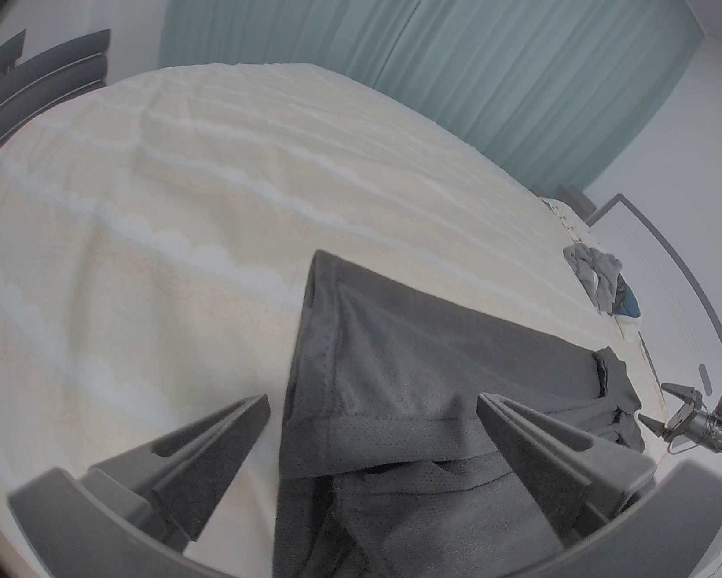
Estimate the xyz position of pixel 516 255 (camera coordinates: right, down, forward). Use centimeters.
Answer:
(23.9, -5.1, 30.5)

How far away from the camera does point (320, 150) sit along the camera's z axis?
22.9cm

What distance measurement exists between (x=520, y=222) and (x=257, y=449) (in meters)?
0.590

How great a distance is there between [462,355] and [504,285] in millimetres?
138

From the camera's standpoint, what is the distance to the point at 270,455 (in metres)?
0.076

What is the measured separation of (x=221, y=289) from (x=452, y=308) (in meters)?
0.156

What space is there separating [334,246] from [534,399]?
0.667ft

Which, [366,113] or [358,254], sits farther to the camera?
[366,113]

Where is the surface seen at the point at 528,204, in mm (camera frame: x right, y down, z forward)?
(628, -324, 703)

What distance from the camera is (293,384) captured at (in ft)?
0.315

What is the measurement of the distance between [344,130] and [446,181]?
0.185 m

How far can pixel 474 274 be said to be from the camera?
0.700 ft

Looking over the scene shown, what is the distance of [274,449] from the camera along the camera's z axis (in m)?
0.079

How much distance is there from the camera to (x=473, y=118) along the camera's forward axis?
1080mm

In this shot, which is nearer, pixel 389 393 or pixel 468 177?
pixel 389 393

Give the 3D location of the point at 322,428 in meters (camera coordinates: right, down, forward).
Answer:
(-0.017, 0.059, 0.087)

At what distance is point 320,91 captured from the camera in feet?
1.427

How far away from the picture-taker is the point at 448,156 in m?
0.494

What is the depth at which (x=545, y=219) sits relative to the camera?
0.714 m

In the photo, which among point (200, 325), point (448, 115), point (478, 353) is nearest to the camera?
point (200, 325)

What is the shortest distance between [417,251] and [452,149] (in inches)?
23.27

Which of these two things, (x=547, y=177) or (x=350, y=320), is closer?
(x=350, y=320)

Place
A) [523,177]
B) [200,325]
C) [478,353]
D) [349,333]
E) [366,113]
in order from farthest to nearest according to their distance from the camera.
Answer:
[523,177]
[366,113]
[478,353]
[349,333]
[200,325]
